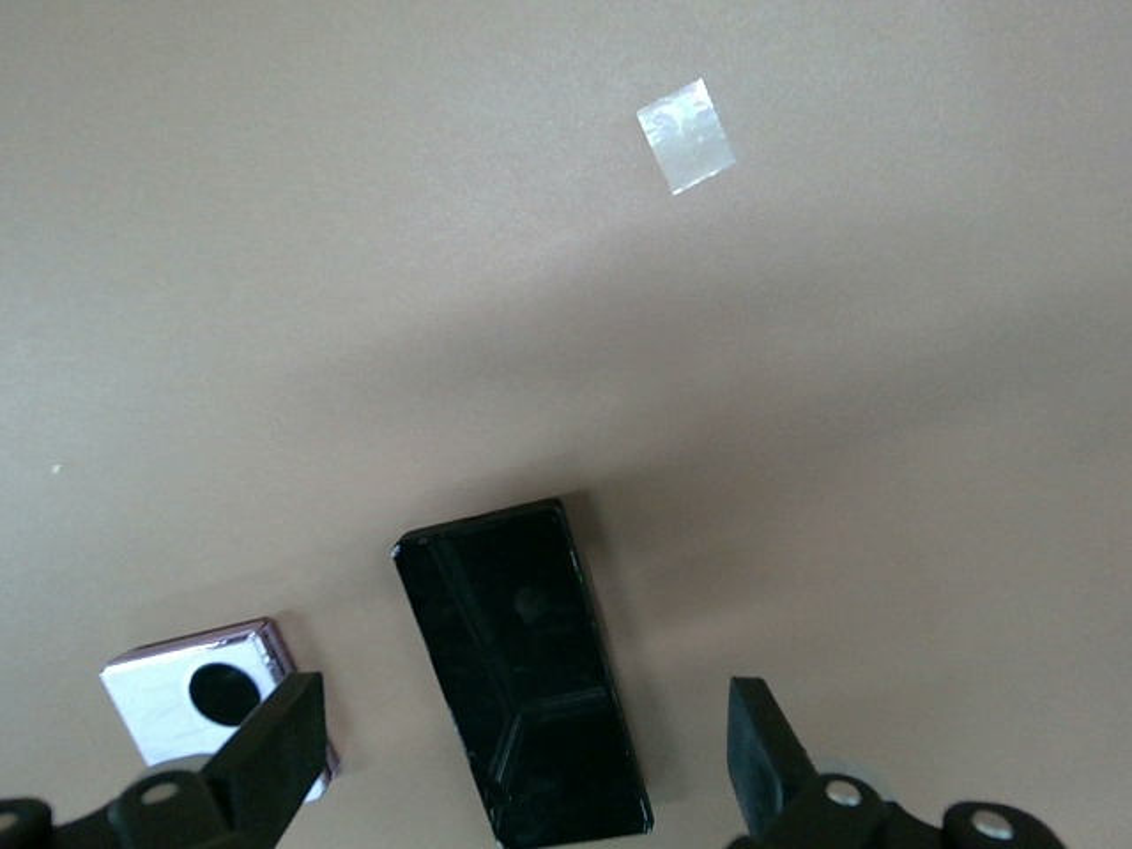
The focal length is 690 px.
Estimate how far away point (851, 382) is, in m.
0.25
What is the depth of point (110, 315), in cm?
26.1
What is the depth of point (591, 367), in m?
0.26
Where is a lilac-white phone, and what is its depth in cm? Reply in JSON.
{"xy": [197, 699], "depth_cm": 28.9}
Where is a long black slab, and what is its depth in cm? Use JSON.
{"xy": [517, 692], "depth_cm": 28.5}
